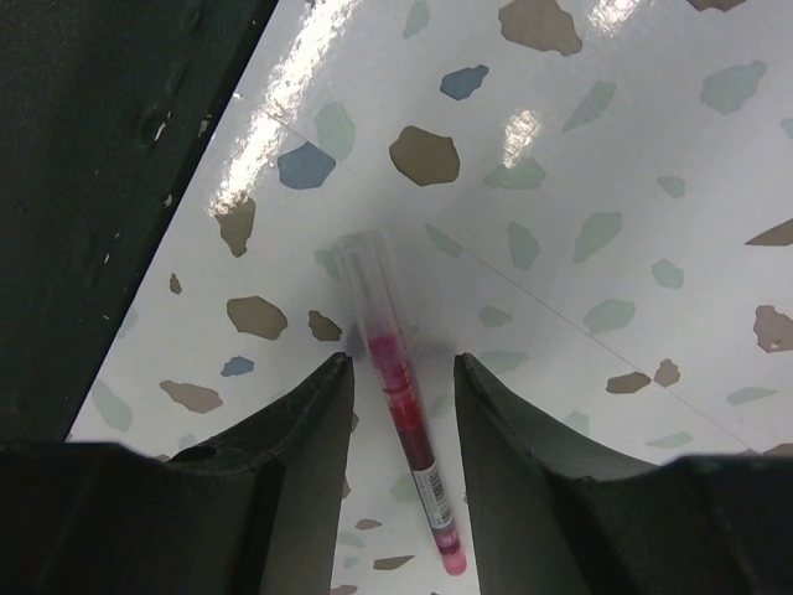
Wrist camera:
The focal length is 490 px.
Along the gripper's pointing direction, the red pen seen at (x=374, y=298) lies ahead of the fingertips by 14 millimetres.
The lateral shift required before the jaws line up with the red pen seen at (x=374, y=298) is 8 millimetres to the left.
